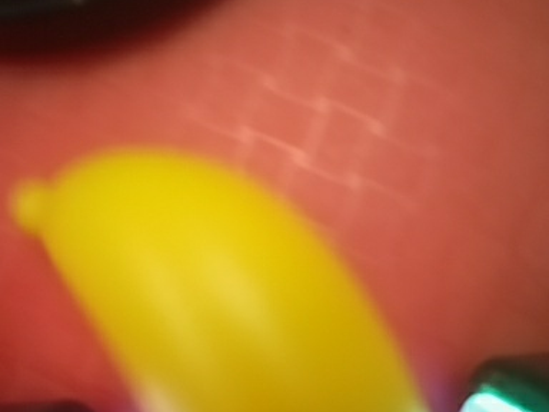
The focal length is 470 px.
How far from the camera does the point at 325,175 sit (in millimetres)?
66

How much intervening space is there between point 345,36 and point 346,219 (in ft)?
0.088

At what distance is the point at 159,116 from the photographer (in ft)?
0.222

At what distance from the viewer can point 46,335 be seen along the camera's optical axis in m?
0.061

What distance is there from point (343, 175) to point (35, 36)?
0.161ft

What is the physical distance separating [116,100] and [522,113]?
0.191 ft

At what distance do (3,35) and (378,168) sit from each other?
0.058 m

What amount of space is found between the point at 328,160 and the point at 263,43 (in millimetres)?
20

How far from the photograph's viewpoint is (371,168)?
2.61 inches

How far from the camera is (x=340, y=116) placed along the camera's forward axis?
0.223 feet

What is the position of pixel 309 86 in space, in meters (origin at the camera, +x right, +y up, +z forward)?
(0.005, 0.017, 0.069)

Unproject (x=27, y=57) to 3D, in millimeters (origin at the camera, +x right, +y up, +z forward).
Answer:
(-36, 22, 70)

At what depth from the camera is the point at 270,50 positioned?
0.070 meters

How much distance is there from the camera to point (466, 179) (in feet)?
0.217

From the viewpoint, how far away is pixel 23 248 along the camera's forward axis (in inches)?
2.51

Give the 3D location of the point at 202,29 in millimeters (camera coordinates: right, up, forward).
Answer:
(-10, 25, 70)

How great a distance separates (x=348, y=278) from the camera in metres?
0.063
